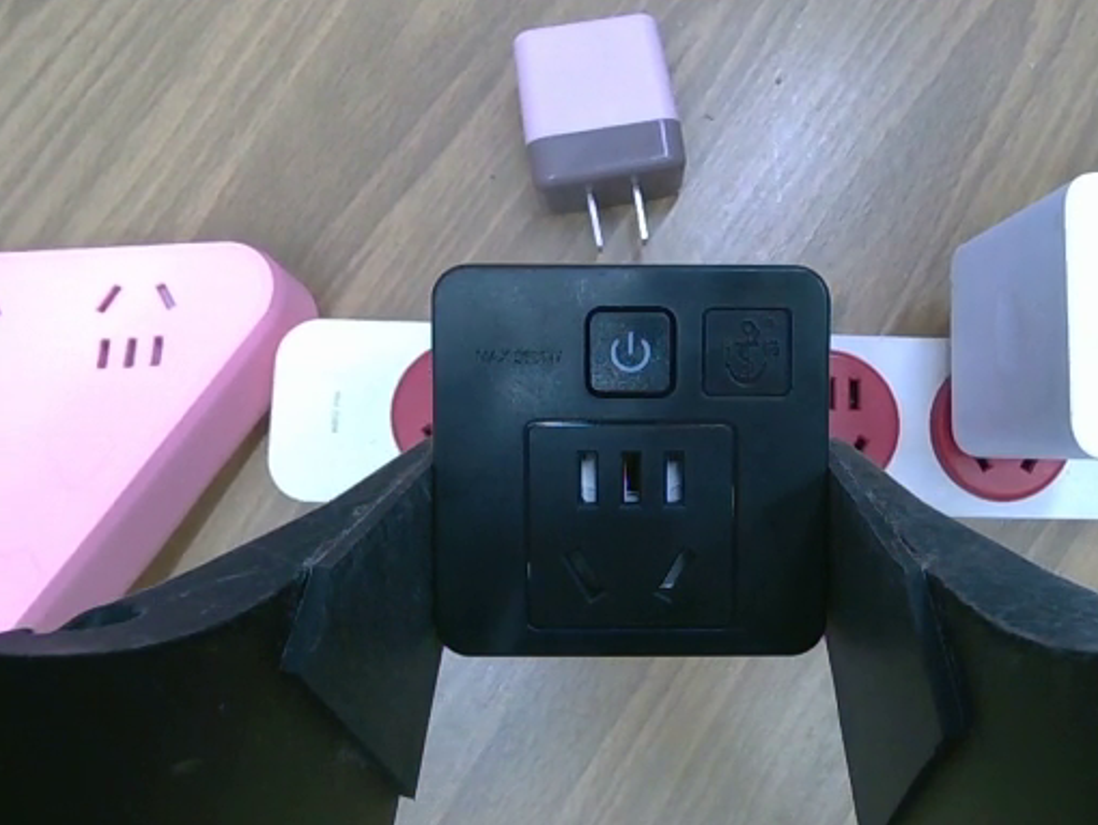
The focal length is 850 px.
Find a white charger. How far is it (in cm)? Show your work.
Pixel: (1088, 302)
Endpoints: (1092, 173), (1092, 457)
Size in the image = 457 - 173 = 284 px
Real size ~ 5.3 cm
Depth = focal length * real size / size in the image = 850 * 5.3 / 284 = 15.9 cm
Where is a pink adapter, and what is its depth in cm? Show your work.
Pixel: (121, 356)
Endpoints: (146, 246), (146, 565)
Size in the image = 565 - 246 = 319 px
Real size ~ 8.0 cm
Depth = focal length * real size / size in the image = 850 * 8.0 / 319 = 21.3 cm
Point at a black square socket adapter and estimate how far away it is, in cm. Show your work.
Pixel: (634, 412)
Endpoints: (435, 460), (825, 460)
Size in the image = 825 - 435 = 390 px
Real size ~ 5.8 cm
Depth = focal length * real size / size in the image = 850 * 5.8 / 390 = 12.6 cm
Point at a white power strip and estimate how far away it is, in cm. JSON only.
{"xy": [336, 378], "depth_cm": 20.5}
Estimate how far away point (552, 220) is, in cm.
24.3
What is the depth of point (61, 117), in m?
0.240
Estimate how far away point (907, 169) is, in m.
0.249
